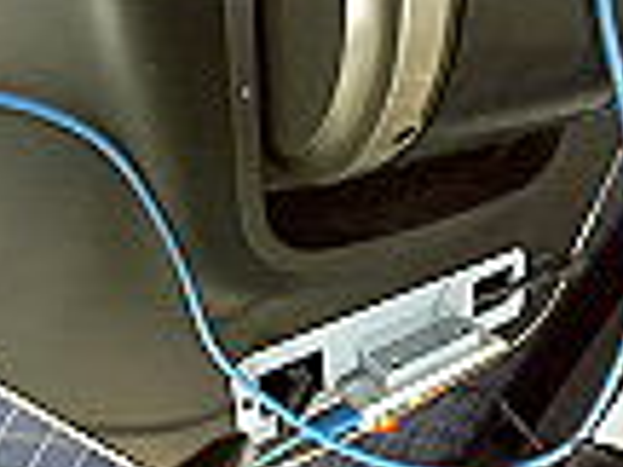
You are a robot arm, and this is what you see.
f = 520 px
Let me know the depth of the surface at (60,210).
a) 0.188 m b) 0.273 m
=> a
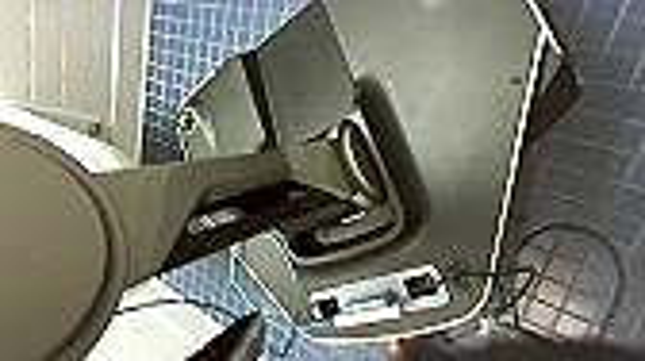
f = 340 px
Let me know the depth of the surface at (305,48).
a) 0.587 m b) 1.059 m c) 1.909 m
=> a
